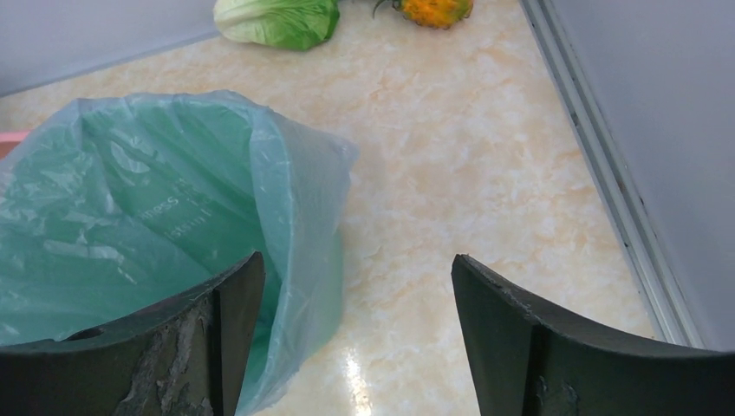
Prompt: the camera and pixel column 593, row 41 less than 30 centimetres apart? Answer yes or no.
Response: No

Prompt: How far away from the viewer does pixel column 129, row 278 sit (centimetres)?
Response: 31.9

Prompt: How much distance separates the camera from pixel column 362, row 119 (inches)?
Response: 20.8

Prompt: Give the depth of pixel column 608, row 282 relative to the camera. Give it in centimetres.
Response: 44.0

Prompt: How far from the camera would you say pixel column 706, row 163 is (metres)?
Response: 0.400

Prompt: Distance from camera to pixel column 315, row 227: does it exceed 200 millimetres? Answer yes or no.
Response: Yes

